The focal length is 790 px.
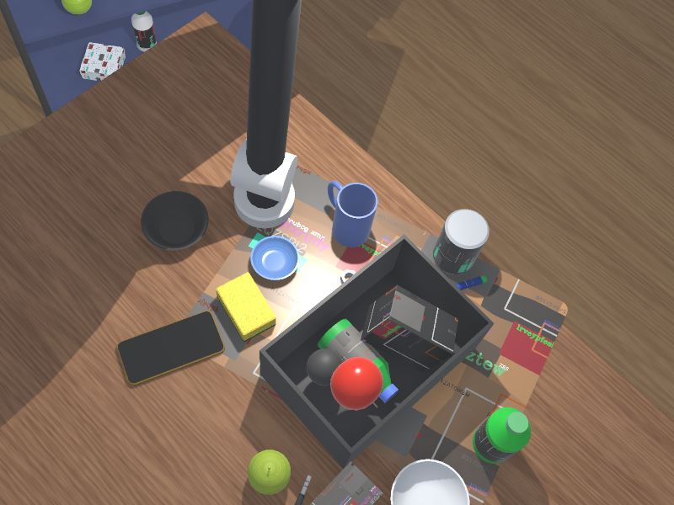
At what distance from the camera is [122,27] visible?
7.490ft

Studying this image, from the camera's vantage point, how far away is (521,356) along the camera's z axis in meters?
1.315

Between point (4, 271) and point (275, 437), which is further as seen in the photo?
point (4, 271)

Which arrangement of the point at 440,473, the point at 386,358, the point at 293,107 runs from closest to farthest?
the point at 440,473
the point at 386,358
the point at 293,107

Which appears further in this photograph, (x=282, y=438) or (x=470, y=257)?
(x=470, y=257)

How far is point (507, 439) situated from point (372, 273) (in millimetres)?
335

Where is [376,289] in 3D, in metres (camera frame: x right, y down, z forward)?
(0.067, 0.063, 1.343)

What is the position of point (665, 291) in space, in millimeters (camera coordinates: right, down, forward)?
(864, 103, 2069)

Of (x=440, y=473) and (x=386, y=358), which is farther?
(x=386, y=358)

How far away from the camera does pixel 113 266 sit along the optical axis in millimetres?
1325

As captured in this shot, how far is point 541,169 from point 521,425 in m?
1.225

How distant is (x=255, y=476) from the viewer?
1.145 m

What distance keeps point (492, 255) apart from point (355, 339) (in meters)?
0.930

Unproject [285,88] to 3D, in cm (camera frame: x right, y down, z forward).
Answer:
(-7.3, -23.1, 111.0)

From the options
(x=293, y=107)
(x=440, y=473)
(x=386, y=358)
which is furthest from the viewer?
(x=293, y=107)

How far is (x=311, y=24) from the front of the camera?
2.360 m

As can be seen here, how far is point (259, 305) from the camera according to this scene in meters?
1.278

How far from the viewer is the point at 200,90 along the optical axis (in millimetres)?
1494

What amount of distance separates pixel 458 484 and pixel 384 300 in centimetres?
30.0

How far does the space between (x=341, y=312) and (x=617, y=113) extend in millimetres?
1384

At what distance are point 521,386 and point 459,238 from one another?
10.43 inches

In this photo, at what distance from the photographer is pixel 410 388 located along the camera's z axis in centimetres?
127.2

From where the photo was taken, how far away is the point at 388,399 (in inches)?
48.53
